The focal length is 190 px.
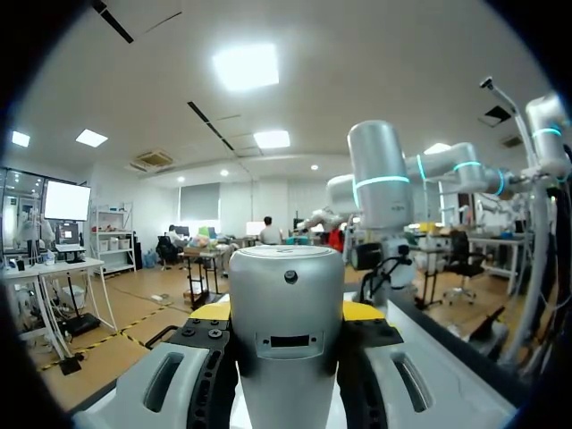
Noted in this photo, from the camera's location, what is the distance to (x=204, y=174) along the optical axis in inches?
178.85

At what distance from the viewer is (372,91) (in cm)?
180.2

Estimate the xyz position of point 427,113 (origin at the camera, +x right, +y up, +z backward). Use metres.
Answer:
(2.092, 1.651, -1.960)

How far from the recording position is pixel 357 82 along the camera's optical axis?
1.681m

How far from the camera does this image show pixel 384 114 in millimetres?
2285

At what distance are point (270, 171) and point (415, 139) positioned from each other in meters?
3.551

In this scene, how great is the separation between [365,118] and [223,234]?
4456 millimetres

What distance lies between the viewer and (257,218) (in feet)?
16.789

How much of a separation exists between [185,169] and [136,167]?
4.434ft

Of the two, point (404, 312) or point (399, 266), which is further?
point (404, 312)

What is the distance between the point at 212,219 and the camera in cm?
506.9

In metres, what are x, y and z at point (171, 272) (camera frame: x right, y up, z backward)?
(-2.843, -1.216, -3.756)

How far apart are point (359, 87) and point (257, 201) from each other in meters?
3.950

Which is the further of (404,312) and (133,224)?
(133,224)

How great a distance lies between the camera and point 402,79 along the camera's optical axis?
4.710 ft

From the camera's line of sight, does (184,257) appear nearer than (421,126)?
Yes

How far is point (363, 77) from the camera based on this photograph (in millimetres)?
1570
